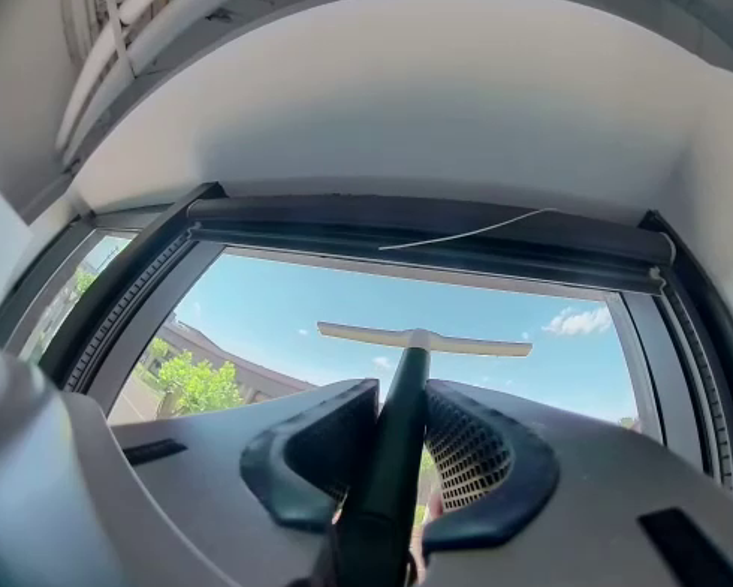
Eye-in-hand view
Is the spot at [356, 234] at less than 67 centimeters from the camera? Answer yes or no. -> Yes
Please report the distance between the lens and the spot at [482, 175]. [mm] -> It's about 280 millimeters away.
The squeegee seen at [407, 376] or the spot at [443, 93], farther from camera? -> Probably the spot at [443, 93].
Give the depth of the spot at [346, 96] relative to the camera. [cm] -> Looks like 25.2 centimeters.
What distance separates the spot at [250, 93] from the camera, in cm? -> 27.8 centimeters.
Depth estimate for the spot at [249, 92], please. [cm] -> I'd say 27.6 centimeters.
